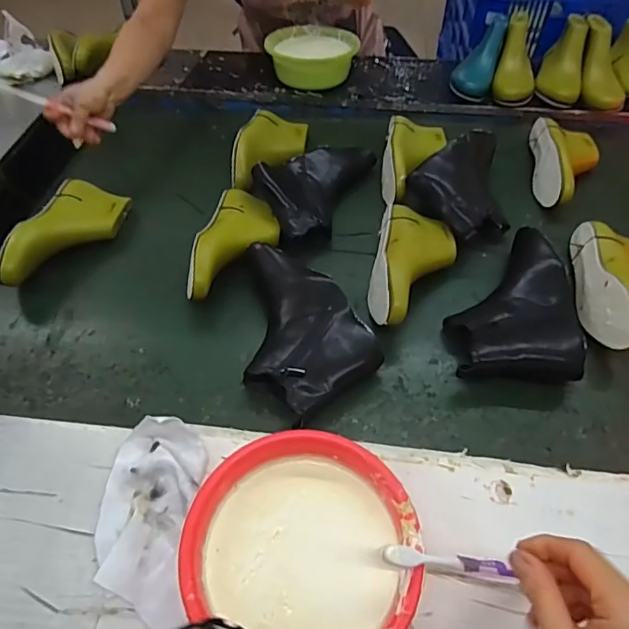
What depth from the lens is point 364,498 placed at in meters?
0.463

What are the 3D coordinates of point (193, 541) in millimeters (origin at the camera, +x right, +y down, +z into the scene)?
(-99, 186, 410)

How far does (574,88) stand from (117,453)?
40.14 inches

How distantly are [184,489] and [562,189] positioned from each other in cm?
70.6

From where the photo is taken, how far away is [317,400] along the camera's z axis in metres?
0.574

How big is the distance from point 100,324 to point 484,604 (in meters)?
0.566

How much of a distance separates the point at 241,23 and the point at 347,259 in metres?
0.894

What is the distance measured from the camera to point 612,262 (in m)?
0.680

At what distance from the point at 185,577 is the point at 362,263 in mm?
477

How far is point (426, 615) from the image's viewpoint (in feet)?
1.445

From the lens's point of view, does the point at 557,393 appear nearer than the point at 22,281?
Yes

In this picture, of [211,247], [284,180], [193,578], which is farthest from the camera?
[284,180]

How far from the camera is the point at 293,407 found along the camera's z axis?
1.861 ft

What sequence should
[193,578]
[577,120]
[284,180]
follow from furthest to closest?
[577,120] → [284,180] → [193,578]

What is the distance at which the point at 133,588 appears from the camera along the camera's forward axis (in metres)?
0.444

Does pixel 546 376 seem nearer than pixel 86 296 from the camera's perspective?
Yes

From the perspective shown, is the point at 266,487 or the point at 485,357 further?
the point at 485,357

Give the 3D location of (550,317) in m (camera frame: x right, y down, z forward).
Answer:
(0.298, 0.004, 0.633)

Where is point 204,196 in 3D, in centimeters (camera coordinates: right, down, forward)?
(-19.1, -20.6, 87.4)

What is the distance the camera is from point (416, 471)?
0.515 meters

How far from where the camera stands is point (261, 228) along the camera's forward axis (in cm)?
76.1

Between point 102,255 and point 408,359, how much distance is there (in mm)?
503

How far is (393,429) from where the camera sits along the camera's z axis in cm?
58.4
